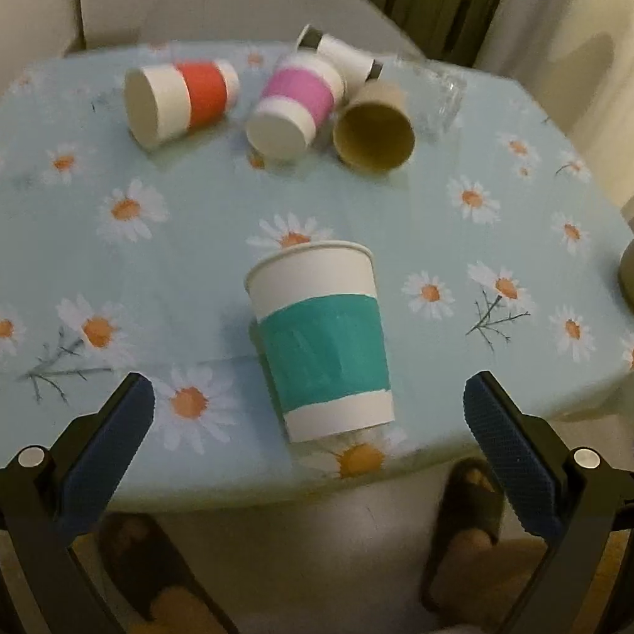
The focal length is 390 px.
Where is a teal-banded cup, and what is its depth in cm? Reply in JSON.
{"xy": [314, 300], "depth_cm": 18.0}
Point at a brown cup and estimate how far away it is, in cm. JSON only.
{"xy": [373, 136], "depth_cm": 33.0}
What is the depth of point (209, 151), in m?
0.32
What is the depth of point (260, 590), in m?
0.44
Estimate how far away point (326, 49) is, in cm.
34.6
